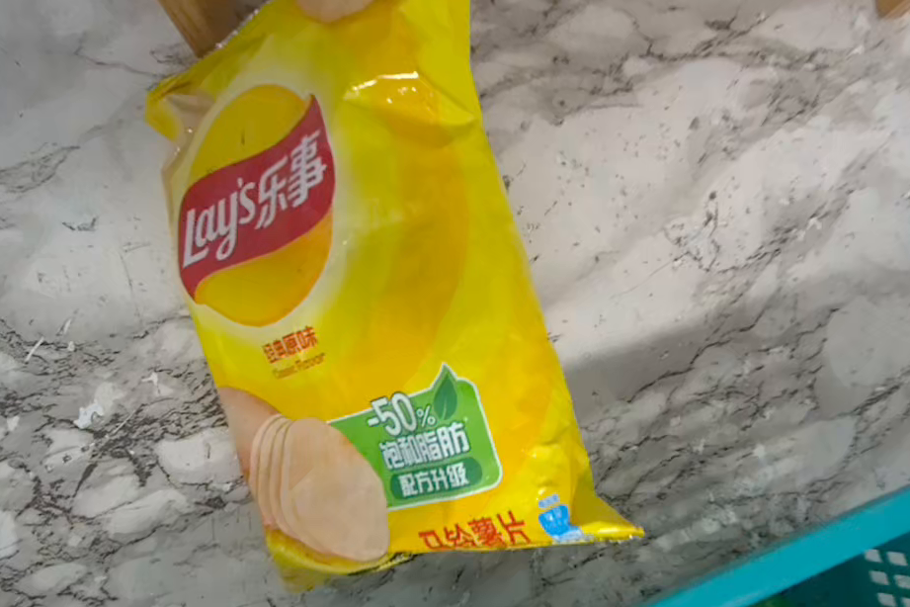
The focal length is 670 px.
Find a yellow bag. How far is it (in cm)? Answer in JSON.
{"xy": [351, 255], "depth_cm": 19.8}
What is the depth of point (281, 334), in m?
0.21
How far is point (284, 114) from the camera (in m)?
0.21
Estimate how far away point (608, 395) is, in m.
0.32
